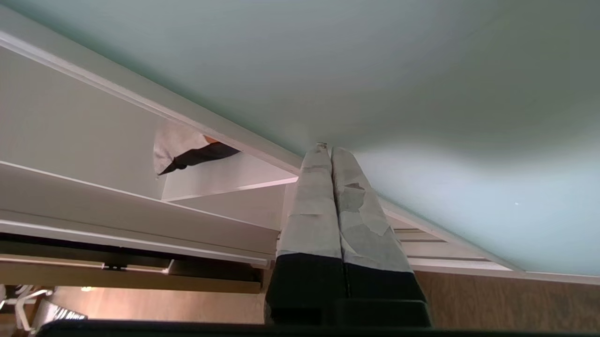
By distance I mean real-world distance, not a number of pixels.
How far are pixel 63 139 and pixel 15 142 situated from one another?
7.6 centimetres

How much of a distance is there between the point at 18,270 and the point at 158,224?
29.1 cm

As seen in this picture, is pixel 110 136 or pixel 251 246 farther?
pixel 251 246

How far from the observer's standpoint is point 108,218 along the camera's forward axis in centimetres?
70.0

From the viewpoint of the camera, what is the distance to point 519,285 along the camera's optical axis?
2.180ft

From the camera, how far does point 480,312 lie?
0.691m

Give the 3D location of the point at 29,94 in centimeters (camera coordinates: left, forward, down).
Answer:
(55.0, 59.8, -15.2)

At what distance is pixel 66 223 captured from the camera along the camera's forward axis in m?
0.637

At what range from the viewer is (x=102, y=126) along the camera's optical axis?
694 millimetres

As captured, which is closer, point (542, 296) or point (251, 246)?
point (542, 296)

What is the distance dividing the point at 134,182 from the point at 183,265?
0.406 m

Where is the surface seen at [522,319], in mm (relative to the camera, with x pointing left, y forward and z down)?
(-470, 643, 322)

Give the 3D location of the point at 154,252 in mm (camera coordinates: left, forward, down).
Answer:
(467, 941, 260)

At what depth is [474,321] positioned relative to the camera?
69.4 centimetres

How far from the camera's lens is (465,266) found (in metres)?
0.685

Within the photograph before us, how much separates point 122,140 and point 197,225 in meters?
0.310

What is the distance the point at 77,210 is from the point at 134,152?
17.7cm

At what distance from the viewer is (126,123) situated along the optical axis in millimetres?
736

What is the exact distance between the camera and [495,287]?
687mm

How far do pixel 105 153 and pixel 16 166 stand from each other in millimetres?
156

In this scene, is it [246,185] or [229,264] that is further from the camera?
[229,264]
